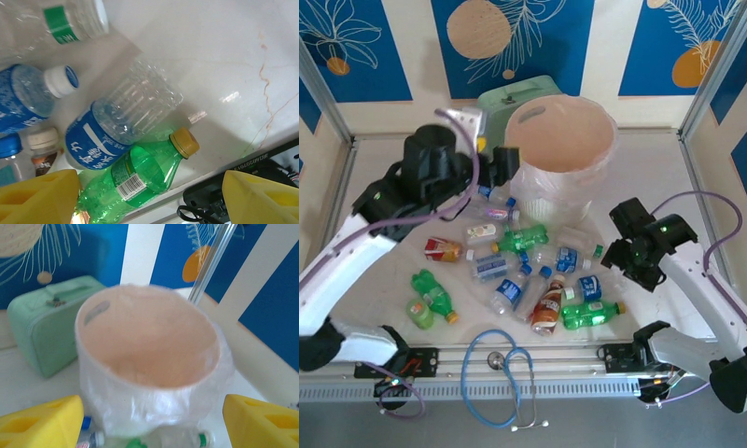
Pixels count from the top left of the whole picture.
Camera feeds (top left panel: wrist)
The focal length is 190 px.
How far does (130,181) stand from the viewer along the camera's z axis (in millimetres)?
195

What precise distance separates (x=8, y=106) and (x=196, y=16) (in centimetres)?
20.1

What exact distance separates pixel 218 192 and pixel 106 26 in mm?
246

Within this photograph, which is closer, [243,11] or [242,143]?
[243,11]

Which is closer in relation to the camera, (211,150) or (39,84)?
(39,84)

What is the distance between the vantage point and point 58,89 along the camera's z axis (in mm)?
188

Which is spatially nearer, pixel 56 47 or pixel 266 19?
pixel 266 19

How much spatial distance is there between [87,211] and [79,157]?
7.9 cm

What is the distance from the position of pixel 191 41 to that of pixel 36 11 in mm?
147

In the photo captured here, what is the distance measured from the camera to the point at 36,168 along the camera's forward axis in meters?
0.227

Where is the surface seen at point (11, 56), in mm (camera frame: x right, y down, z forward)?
(-126, -51, 172)

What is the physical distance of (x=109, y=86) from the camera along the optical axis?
0.224 m

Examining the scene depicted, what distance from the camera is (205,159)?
9.69 inches

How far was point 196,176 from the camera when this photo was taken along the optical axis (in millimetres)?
256

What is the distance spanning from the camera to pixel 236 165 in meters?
0.247

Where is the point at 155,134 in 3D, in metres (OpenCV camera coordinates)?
(0.008, 0.028, 0.239)

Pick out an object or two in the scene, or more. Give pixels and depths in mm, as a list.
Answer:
- blue label [96,140]: 177 mm
- yellow cap [185,142]: 193 mm

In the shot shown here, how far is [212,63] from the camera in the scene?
0.207 meters
